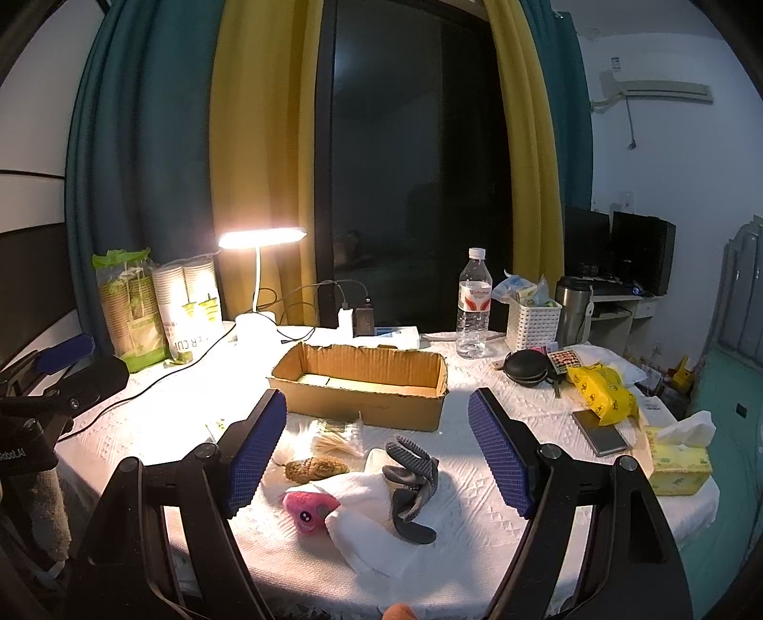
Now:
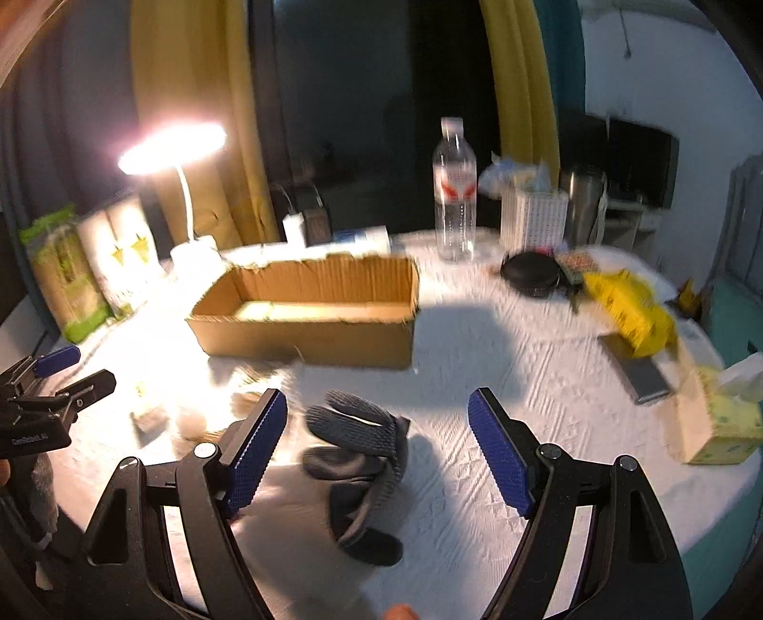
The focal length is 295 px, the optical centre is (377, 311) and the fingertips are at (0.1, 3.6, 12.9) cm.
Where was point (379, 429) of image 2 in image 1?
[422, 461]
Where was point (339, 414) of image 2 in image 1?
[403, 448]
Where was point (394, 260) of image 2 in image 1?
[428, 354]
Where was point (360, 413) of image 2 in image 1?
[413, 450]
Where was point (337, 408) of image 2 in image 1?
[402, 444]
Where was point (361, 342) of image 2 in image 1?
[406, 410]
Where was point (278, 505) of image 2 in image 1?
[363, 499]
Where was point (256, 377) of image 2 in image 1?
[331, 428]
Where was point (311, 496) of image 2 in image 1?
[385, 494]
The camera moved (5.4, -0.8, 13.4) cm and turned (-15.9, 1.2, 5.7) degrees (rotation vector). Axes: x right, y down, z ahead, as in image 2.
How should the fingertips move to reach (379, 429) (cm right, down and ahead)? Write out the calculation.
Match in image 1: (422, 461)
Lens distortion: too large to triangulate
Depth ≈ 18.7 cm
Right of the camera ≈ 0.1 cm
Down from the camera ≈ 7.9 cm
Offset = (right, down, depth) − fingertips = (0.1, 7.9, 18.7) − (0.1, 3.6, 12.9) = (0.0, 4.3, 5.8) cm
Between the fingers? no
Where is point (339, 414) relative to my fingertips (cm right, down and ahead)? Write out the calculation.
Match in image 1: (403, 448)
Lens distortion: too large to triangulate
Depth ≈ 17.4 cm
Right of the camera ≈ -2.4 cm
Down from the camera ≈ 6.4 cm
Offset = (right, down, depth) − fingertips = (-2.4, 6.4, 17.4) − (0.1, 3.6, 12.9) = (-2.5, 2.8, 4.5) cm
Between the fingers? no
